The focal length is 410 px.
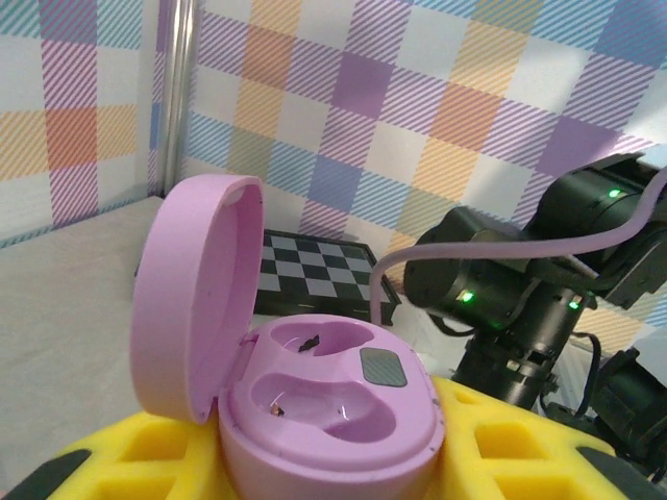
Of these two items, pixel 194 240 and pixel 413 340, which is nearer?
pixel 194 240

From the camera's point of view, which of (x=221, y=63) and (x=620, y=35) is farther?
(x=221, y=63)

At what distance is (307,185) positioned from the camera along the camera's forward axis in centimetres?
77.1

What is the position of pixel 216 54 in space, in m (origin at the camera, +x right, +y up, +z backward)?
(-0.201, 0.356, -0.735)

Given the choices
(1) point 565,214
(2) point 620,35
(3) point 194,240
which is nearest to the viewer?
(3) point 194,240

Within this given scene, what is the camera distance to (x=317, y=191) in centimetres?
76.9

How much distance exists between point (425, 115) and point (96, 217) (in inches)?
22.23

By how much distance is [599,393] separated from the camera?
402 mm

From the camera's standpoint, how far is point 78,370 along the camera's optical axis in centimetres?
39.8

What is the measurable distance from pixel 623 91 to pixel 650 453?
0.481 m

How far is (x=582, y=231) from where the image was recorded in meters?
0.252

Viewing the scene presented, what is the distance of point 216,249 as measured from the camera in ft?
0.271

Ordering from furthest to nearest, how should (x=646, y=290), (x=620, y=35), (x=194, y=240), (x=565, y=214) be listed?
(x=620, y=35)
(x=565, y=214)
(x=646, y=290)
(x=194, y=240)

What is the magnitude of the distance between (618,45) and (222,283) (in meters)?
0.698

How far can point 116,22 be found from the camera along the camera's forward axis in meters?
0.610

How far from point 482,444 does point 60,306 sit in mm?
522

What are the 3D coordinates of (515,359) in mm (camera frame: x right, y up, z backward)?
(128, -74, -277)

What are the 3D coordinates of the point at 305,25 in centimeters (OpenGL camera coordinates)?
(-3.6, 37.4, -67.3)

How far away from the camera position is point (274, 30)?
69.0 centimetres

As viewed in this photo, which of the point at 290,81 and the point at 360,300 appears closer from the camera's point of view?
the point at 360,300

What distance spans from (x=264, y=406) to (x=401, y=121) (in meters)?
0.671

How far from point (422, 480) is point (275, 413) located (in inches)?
1.00

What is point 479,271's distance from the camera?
0.789ft
